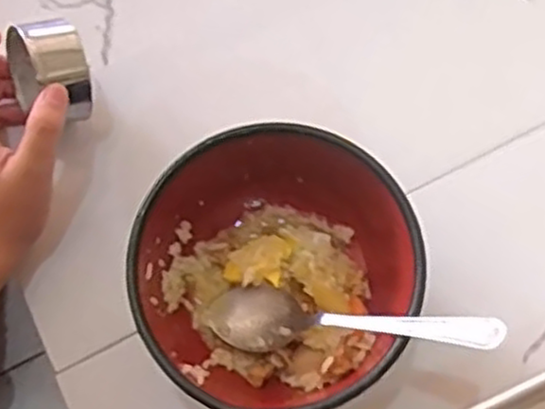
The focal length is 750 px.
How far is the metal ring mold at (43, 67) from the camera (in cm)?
43.9
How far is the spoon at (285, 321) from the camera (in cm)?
37.4
